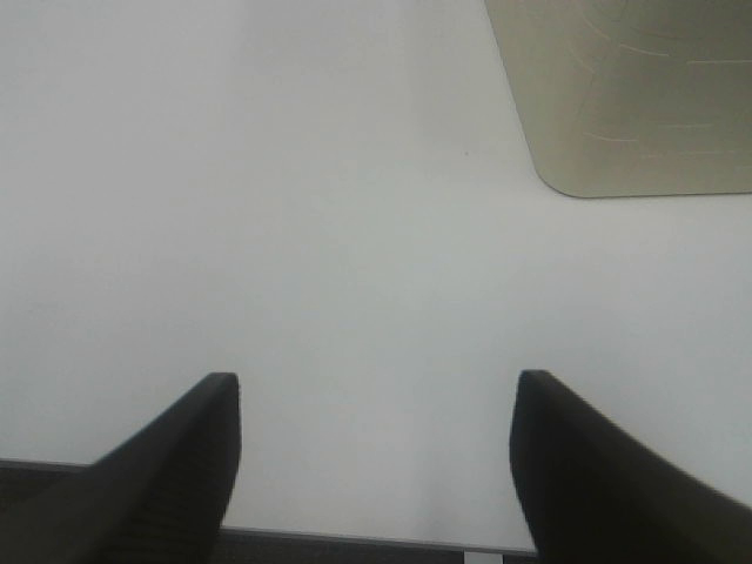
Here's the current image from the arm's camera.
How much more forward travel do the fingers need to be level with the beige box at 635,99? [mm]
253 millimetres

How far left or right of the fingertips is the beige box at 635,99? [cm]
right: 15.6 centimetres

